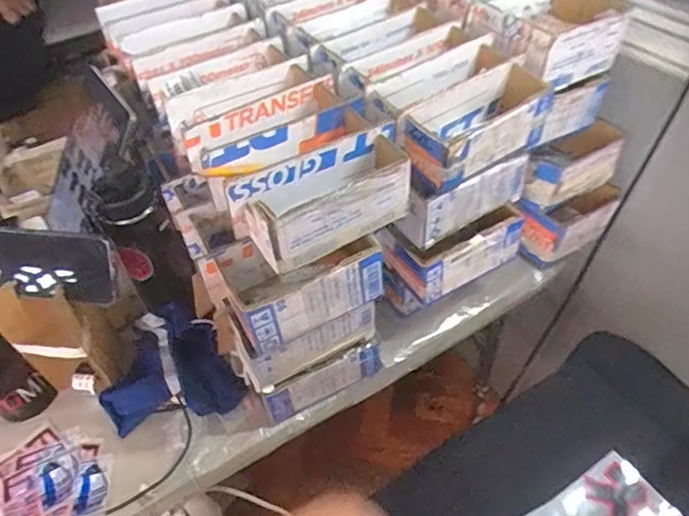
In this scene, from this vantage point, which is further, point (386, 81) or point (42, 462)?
point (42, 462)

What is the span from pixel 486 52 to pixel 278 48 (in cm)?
26.8

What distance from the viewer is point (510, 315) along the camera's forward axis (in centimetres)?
112.6

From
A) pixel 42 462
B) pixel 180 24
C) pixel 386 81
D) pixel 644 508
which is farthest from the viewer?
pixel 180 24

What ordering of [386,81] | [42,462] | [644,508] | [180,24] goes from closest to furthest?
[644,508], [386,81], [42,462], [180,24]

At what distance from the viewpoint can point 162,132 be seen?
73.0cm

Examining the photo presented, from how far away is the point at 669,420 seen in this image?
0.493 metres

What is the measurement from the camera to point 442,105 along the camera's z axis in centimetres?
58.6

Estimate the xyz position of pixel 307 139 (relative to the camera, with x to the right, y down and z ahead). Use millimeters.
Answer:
(-39, -126, 570)

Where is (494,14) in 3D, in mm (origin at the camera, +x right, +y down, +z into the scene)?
(189, -306, 674)

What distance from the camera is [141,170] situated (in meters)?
0.622

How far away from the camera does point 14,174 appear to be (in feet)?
3.024

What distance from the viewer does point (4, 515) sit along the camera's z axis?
0.609m

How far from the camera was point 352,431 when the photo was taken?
154.2cm

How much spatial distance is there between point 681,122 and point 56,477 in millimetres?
902

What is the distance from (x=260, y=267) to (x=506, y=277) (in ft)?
1.308

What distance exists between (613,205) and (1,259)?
0.807 metres

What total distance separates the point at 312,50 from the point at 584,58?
1.136ft

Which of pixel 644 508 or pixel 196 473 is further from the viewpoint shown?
pixel 196 473

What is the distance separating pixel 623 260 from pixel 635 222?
0.186ft

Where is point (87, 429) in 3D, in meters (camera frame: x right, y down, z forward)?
(-0.330, 0.220, 0.688)

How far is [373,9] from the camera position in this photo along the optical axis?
28.97 inches

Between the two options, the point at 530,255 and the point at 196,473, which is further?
the point at 530,255
